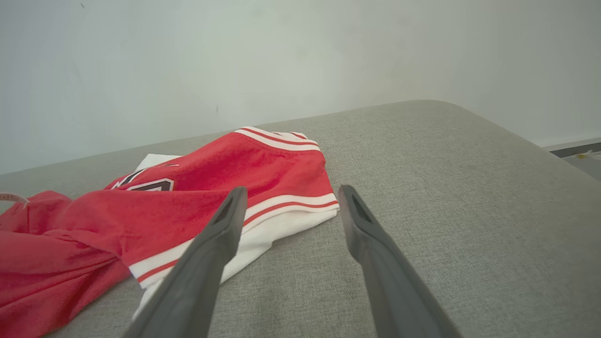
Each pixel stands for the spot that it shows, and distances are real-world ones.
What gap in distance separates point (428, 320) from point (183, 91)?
604mm

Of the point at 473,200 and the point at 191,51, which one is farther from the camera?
the point at 191,51

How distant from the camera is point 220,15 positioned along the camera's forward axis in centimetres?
44.9

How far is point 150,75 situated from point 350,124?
454mm

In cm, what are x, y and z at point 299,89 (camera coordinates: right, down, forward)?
(-0.6, -22.6, 53.7)

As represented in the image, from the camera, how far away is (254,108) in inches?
21.75

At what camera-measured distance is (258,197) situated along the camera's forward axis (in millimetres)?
191

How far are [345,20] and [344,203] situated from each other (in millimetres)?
513

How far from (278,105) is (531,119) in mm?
694

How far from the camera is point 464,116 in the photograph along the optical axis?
35.2cm

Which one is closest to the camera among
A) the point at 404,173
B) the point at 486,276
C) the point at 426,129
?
the point at 486,276

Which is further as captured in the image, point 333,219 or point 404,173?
point 404,173

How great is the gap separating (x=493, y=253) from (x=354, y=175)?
132mm

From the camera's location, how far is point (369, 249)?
8.0cm

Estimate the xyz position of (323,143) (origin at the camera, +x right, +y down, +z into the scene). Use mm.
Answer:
(29, -59, 313)

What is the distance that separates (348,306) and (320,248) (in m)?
0.047

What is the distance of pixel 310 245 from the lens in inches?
7.28

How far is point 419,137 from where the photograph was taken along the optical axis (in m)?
0.302

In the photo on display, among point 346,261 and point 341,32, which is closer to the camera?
point 346,261

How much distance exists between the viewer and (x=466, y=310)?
13.5 centimetres

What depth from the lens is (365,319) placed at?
0.457ft

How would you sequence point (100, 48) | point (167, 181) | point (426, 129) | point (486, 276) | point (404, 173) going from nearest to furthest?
point (486, 276) < point (167, 181) < point (404, 173) < point (426, 129) < point (100, 48)

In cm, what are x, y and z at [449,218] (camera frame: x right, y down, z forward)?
(12.1, 2.7, 18.9)
